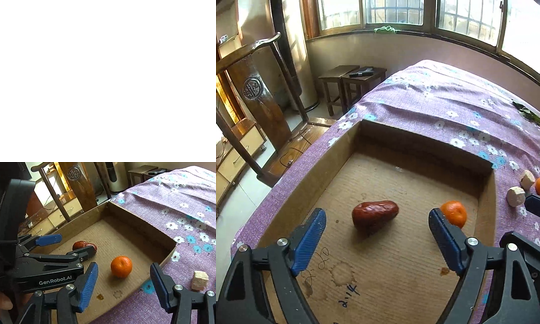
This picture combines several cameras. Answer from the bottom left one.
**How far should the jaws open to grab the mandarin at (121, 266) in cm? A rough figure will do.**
3 centimeters.

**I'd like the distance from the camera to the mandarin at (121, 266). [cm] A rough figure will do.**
17 centimeters.

